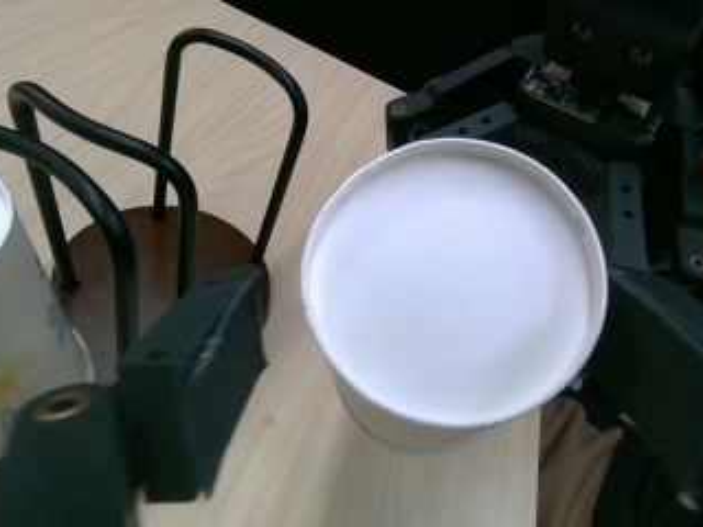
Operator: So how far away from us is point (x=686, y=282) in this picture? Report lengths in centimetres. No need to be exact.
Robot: 13 centimetres
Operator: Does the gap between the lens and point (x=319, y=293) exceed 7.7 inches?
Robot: no
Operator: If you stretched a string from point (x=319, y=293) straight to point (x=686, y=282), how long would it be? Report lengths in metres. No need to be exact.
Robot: 0.12 metres
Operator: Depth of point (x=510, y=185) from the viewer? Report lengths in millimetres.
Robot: 86 millimetres
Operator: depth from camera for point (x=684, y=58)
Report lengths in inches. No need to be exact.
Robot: 5 inches
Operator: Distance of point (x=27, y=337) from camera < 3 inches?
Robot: no
